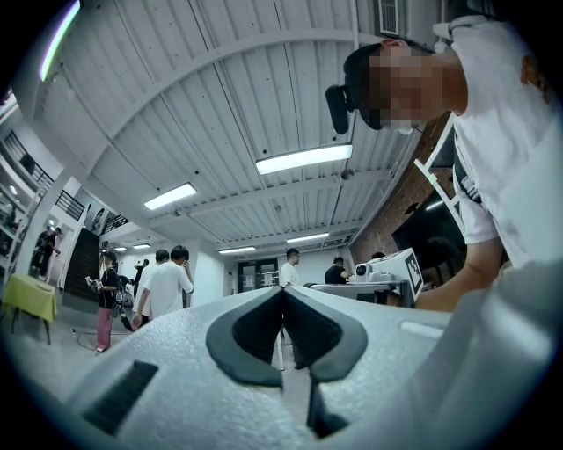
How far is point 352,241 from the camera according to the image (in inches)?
172.19

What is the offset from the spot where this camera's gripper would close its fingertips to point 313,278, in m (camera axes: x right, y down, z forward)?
(1.056, 1.776, 4.061)

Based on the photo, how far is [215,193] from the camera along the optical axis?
2.476 metres

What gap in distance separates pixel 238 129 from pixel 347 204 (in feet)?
9.841

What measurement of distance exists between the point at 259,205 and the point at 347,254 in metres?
3.587

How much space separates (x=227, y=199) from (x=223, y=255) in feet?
9.179

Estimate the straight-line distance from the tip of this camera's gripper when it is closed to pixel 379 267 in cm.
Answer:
14.8

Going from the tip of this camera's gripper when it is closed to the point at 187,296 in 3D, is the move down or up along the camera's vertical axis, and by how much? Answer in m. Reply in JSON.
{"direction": "down", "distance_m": 1.986}

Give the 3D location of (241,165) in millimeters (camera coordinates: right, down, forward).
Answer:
(-655, -945, 2019)

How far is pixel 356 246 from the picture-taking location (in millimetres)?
4477

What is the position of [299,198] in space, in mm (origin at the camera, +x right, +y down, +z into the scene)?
(399, -565, 2911)

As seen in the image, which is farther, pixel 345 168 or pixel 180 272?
pixel 345 168

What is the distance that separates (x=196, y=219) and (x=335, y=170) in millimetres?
3475

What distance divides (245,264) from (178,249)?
3.296m

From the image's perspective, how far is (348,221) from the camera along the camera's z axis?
407.5cm

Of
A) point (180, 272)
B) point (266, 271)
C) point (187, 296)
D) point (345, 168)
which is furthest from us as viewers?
point (266, 271)

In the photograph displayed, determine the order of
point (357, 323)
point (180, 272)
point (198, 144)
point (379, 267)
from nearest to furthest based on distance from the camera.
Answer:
point (357, 323), point (379, 267), point (180, 272), point (198, 144)

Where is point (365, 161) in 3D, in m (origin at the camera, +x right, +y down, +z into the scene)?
(1.568, -1.166, 2.112)

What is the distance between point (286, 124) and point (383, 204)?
2771 millimetres

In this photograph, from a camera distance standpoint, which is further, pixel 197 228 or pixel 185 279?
pixel 197 228

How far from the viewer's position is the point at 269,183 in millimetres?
2432

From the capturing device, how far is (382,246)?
2.961m

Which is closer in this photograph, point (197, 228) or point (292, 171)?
point (292, 171)

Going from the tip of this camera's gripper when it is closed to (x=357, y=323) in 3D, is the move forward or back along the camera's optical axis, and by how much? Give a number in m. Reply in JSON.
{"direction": "back", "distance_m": 0.070}

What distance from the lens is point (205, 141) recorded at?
156.6 cm

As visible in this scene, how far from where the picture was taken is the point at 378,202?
2625 millimetres

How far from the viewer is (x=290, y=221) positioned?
3745 millimetres
